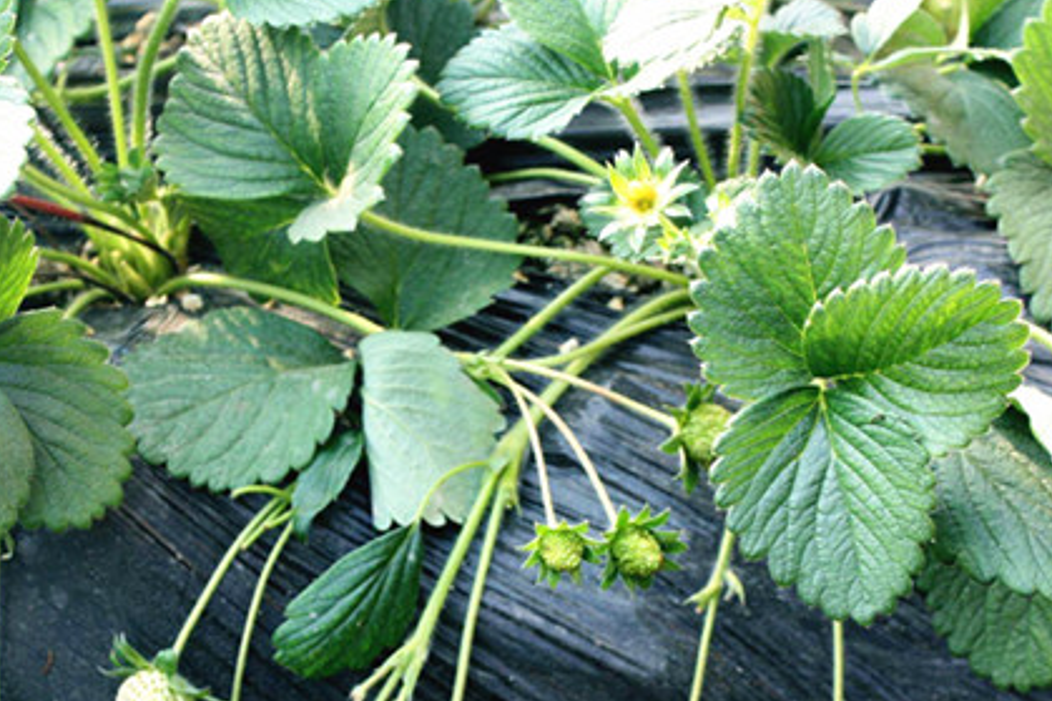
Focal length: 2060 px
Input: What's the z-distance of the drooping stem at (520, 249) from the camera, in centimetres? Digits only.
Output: 44.3
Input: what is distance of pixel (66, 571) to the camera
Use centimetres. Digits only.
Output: 45.1
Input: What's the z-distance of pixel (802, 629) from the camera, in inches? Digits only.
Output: 16.8
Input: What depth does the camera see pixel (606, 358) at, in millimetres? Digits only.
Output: 458
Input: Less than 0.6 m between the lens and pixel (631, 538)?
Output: yes
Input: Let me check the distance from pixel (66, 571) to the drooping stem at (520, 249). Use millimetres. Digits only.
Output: 121
